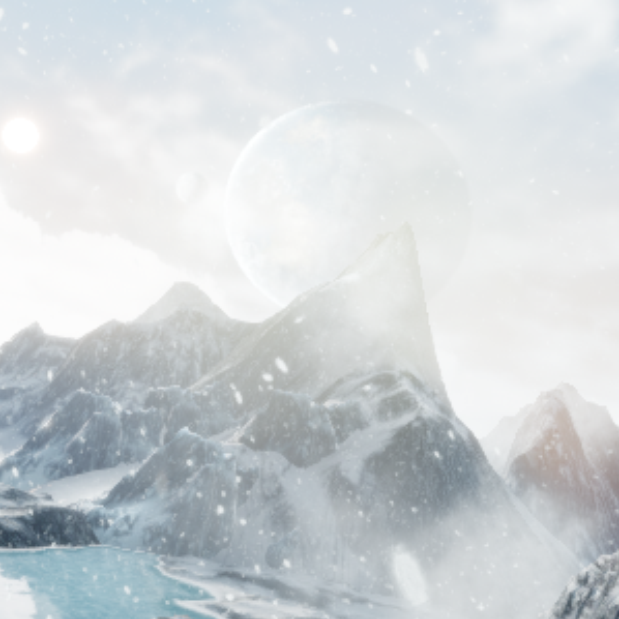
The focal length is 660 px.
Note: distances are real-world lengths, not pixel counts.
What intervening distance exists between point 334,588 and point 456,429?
1834 centimetres

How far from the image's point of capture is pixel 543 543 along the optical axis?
47271 mm

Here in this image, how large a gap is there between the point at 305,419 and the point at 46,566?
2289 cm

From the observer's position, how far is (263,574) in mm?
30085

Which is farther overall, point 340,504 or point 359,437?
point 359,437

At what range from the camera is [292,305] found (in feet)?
233

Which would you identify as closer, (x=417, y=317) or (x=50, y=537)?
(x=50, y=537)

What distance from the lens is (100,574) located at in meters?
25.5

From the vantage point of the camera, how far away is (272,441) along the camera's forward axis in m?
44.1

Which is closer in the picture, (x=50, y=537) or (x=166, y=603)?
(x=166, y=603)

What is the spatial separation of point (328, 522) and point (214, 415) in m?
20.5

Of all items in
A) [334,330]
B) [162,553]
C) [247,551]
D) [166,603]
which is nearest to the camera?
[166,603]

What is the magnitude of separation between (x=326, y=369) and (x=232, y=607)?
37.9 metres

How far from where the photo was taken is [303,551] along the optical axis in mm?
36073

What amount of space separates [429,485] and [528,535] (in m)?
7.62

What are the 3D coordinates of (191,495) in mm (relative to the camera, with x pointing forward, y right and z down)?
(35582, -6369, 9586)

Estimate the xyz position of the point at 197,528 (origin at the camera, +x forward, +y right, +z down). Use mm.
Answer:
(34837, -5889, 10970)

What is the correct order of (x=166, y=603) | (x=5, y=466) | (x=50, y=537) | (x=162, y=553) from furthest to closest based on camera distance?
(x=5, y=466) → (x=162, y=553) → (x=50, y=537) → (x=166, y=603)

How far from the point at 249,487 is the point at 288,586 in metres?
11.5

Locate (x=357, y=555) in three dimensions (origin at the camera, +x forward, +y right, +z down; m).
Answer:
(37.21, 2.19, 12.74)

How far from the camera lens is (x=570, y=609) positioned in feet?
61.1

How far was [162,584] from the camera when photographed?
25843 millimetres

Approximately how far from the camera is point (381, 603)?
3210cm
